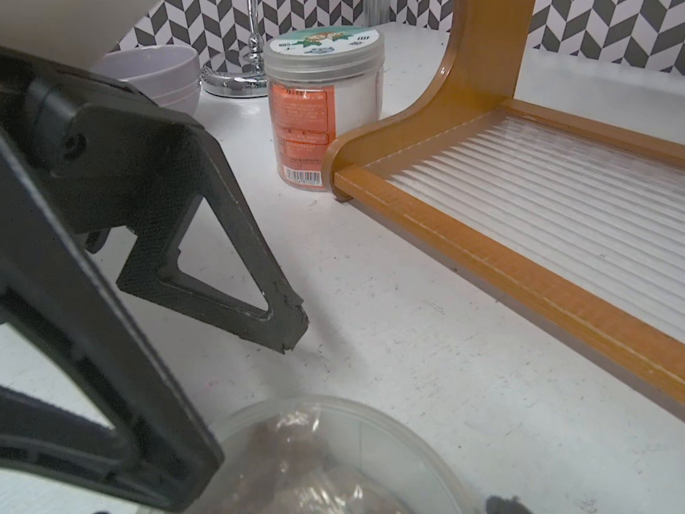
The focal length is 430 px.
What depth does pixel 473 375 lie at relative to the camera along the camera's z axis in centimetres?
18.9

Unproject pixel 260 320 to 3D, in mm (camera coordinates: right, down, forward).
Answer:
(-30, 22, 151)

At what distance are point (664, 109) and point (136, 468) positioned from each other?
0.497 m

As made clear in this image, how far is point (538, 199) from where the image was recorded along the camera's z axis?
291 mm

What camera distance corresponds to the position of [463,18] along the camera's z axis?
1.032 ft

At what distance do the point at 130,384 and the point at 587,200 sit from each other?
11.39 inches

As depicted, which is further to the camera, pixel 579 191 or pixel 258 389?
pixel 579 191

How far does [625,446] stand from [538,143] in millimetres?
236

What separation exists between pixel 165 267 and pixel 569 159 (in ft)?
0.957

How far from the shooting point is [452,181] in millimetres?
308

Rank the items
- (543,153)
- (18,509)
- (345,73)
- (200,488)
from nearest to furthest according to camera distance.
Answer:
1. (200,488)
2. (18,509)
3. (345,73)
4. (543,153)

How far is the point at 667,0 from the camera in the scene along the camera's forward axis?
492 millimetres

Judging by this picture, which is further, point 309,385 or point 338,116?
point 338,116

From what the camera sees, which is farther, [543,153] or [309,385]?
[543,153]

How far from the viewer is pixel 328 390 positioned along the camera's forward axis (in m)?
0.179

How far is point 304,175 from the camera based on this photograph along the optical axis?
31.0cm

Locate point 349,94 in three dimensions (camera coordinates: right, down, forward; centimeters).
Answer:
(0.2, -9.7, 28.4)

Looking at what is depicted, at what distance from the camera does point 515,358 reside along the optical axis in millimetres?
198

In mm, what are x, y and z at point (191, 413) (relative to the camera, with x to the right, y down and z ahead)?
(-29, 29, 77)

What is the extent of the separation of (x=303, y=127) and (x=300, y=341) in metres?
0.151

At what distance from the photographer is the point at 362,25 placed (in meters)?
0.769

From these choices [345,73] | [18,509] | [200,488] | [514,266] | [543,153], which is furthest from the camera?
[543,153]
